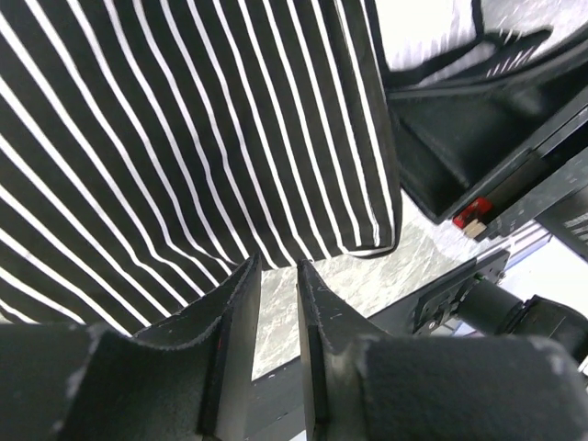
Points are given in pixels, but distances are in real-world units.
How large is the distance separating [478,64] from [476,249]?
0.26 metres

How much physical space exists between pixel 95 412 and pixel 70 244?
13.6 cm

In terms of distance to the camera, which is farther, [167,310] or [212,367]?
[167,310]

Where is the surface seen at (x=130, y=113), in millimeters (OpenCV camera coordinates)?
(-64, -43, 140)

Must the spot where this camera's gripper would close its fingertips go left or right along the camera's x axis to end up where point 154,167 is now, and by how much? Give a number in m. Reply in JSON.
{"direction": "left", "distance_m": 0.054}

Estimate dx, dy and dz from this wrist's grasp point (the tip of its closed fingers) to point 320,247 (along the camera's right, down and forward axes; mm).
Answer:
(21, -4, 46)

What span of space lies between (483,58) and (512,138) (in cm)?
15.5

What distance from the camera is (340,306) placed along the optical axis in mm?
94

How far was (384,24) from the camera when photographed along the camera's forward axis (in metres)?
0.21

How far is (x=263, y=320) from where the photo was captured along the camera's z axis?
0.26m

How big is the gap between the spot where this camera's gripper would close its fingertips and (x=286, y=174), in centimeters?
4.6

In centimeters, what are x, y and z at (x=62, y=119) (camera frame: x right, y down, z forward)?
(-8.4, -3.7, 12.9)

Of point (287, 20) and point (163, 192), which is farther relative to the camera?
point (163, 192)

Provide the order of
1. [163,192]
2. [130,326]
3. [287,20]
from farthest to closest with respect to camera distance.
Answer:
1. [130,326]
2. [163,192]
3. [287,20]

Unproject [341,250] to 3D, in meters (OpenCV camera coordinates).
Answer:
(0.027, 0.015, 0.199)

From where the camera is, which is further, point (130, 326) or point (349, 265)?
point (349, 265)

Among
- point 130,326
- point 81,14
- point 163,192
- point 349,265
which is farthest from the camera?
point 349,265

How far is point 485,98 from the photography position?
0.512 ft

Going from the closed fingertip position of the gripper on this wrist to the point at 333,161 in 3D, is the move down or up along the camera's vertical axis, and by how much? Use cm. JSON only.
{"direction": "up", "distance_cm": 4.7}

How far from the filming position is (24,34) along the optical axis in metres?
0.11

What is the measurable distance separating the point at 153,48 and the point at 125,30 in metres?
0.01

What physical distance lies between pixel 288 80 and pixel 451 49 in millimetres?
165

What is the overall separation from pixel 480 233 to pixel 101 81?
6.77 inches

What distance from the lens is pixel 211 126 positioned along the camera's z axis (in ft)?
0.51

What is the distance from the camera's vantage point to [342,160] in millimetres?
171

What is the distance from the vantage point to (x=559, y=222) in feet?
0.56

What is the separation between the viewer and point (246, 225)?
0.601 feet
